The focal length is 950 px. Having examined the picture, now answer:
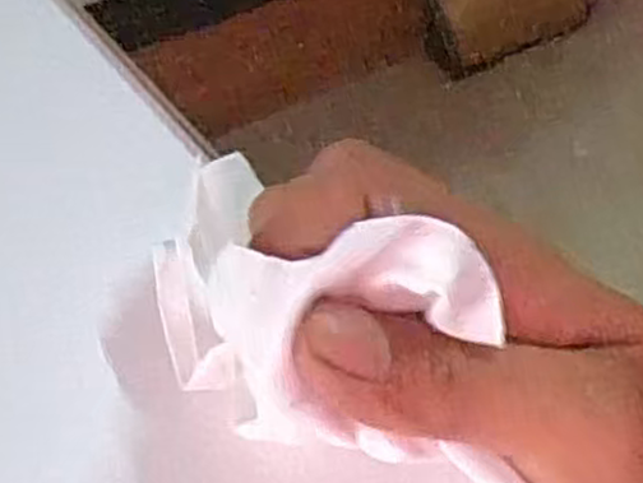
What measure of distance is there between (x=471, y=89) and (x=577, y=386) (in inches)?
34.28

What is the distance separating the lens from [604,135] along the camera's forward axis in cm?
95.4

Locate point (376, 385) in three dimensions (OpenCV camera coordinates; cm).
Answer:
(1.0, 2.7, 17.8)

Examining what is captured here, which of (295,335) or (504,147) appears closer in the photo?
(295,335)

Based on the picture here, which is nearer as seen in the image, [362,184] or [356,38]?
[362,184]

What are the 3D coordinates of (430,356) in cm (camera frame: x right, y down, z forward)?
(2.1, 2.2, 18.3)

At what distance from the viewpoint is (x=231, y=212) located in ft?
0.776

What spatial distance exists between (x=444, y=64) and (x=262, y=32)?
0.661 ft

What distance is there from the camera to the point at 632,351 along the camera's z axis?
19.3 centimetres

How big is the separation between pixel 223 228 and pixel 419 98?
775mm

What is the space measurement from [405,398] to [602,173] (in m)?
0.802

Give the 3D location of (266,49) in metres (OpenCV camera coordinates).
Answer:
(-0.059, -0.204, 1.001)

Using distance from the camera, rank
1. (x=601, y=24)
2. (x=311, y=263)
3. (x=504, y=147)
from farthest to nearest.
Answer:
(x=601, y=24) → (x=504, y=147) → (x=311, y=263)

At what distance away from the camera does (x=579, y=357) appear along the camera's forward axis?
18.8 cm

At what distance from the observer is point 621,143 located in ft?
3.119

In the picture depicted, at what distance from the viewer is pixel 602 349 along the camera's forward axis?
19.1 centimetres

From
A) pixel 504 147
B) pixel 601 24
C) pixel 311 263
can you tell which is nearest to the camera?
pixel 311 263

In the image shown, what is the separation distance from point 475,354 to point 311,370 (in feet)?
0.107

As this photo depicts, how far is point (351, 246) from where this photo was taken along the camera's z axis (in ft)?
0.580

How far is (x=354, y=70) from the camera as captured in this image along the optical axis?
3.314 feet

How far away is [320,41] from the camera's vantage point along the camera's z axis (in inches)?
39.79

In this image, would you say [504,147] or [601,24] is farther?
[601,24]

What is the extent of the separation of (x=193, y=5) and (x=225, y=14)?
0.034 meters
